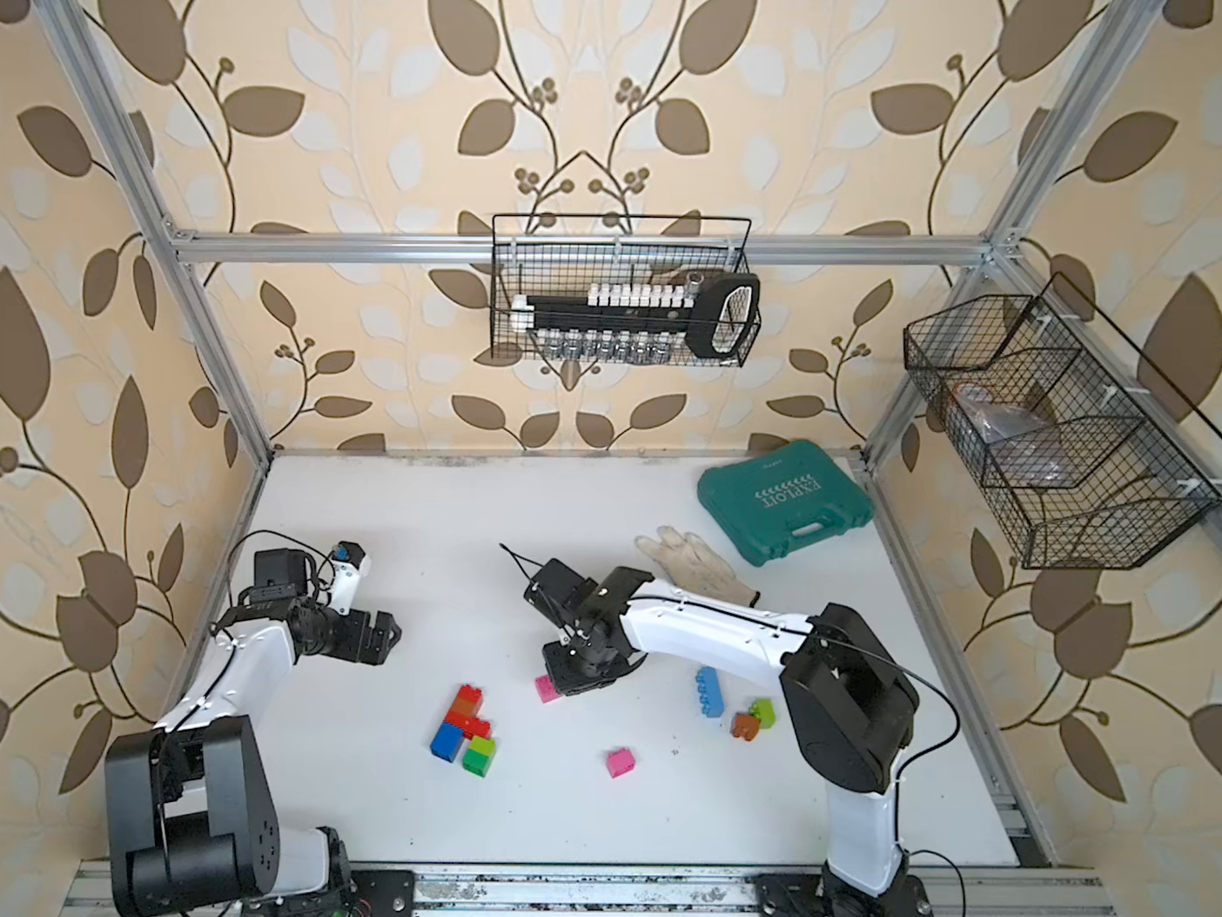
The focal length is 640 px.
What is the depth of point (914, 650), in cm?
97.5
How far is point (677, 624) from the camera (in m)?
0.597
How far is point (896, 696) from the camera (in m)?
0.524
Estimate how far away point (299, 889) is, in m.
0.601
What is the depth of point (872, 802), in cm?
53.9
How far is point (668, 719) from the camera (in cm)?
90.6
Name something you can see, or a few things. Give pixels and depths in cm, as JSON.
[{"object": "dark green lego brick", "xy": [475, 762], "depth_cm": 84.5}, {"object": "dark blue lego brick", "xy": [447, 742], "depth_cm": 87.9}, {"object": "green plastic tool case", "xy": [770, 500], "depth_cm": 109.0}]
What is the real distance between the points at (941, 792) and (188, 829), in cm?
88.2
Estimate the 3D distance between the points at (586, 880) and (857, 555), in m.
0.684
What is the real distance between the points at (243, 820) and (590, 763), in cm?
50.9
